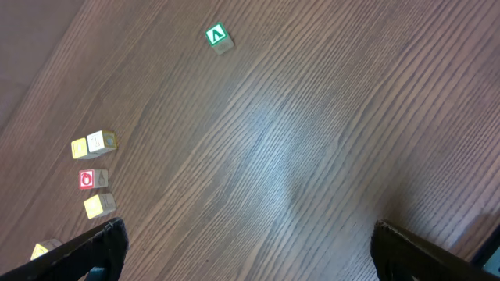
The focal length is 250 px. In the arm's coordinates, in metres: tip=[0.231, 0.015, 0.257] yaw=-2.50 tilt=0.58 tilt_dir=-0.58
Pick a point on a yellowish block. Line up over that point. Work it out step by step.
Yellowish block: pixel (99, 204)
Spot straight below the gripper: (291, 184)
Gap right in the picture ≈ -0.297 m
Gap up in the picture ≈ -0.034 m
Picture right, in the arm's axes = (cos(yaw), sin(yaw)) = (cos(-2.50), sin(-2.50)) = (-0.801, -0.598)
Picture up, in the arm's axes = (-sin(yaw), cos(yaw)) = (0.598, -0.801)
Move = gap right × picture right + gap up × picture up = -0.297 × (-0.801, -0.598) + (-0.034) × (0.598, -0.801) = (0.218, 0.205) m
Goal = tip + move = (0.231, 0.015) + (0.218, 0.205) = (0.449, 0.220) m
Length of the move = √(0.218² + 0.205²) = 0.299 m
Lined up before moving (within 0.02 m)? 0.299 ≥ 0.02, so no
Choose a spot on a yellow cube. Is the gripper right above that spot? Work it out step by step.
Yellow cube: pixel (80, 151)
Spot straight below the gripper: (291, 184)
Gap right in the picture ≈ -0.344 m
Gap up in the picture ≈ 0.050 m
Picture right, in the arm's axes = (cos(yaw), sin(yaw)) = (cos(-2.50), sin(-2.50)) = (-0.801, -0.598)
Picture up, in the arm's axes = (-sin(yaw), cos(yaw)) = (0.598, -0.801)
Move = gap right × picture right + gap up × picture up = -0.344 × (-0.801, -0.598) + 0.050 × (0.598, -0.801) = (0.305, 0.166) m
Goal = tip + move = (0.231, 0.015) + (0.305, 0.166) = (0.536, 0.181) m
Length of the move = √(0.305² + 0.166²) = 0.347 m
Lined up (within 0.02 m)? 0.347 ≥ 0.02, so no
